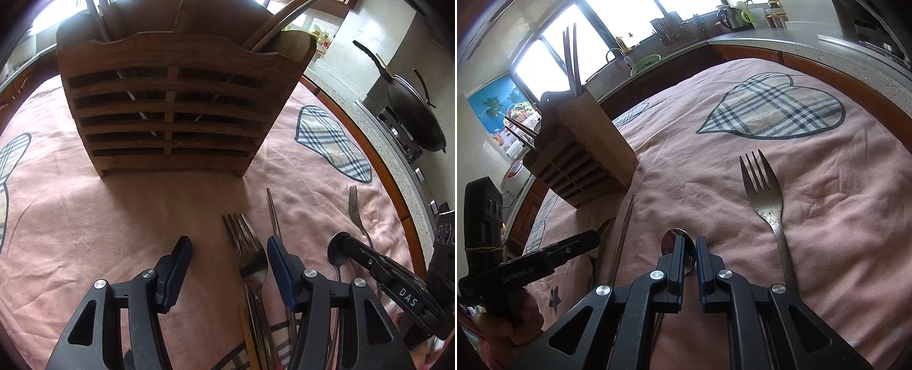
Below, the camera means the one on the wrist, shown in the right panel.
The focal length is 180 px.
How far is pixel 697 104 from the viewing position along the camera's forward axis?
0.872 feet

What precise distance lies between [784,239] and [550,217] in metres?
0.433

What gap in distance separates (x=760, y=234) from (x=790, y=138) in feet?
0.323

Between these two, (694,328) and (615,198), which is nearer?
(694,328)

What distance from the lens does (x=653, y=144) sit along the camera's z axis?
25.2 centimetres

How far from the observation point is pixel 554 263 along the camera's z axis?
11.8 centimetres

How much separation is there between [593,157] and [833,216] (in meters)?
0.227

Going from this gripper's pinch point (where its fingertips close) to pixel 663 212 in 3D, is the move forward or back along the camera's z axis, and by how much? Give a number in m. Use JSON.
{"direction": "forward", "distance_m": 0.032}

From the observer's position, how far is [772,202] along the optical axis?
118mm

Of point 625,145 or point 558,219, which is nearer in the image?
point 625,145

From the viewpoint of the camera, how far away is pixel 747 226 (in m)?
0.116

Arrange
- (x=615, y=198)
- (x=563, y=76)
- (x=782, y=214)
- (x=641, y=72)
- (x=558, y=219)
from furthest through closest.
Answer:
(x=563, y=76) > (x=641, y=72) > (x=558, y=219) > (x=615, y=198) > (x=782, y=214)

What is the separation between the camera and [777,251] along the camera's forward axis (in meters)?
0.096

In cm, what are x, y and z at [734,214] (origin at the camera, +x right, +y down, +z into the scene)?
(3.5, 1.4, 12.7)

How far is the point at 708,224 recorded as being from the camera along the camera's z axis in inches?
5.23

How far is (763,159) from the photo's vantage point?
0.140 m

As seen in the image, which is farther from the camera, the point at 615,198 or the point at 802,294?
the point at 615,198

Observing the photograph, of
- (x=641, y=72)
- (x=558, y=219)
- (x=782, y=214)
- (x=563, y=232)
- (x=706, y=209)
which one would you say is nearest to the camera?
(x=782, y=214)

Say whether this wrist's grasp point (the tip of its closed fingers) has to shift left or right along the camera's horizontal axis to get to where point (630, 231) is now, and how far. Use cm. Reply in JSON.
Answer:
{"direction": "left", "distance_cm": 6.0}

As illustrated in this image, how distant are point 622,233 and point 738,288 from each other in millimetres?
138

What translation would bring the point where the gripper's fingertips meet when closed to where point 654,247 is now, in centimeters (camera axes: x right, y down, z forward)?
(-3.1, 0.9, 1.5)

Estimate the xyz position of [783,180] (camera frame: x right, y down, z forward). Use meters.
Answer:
(0.074, -0.012, 0.122)

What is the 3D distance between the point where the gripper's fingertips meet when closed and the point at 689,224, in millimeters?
17

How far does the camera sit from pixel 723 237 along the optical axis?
12.0cm

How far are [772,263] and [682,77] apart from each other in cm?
137.8

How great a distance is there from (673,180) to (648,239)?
0.220 ft

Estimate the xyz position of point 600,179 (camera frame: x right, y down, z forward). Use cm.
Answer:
(-11.2, -2.0, 20.4)
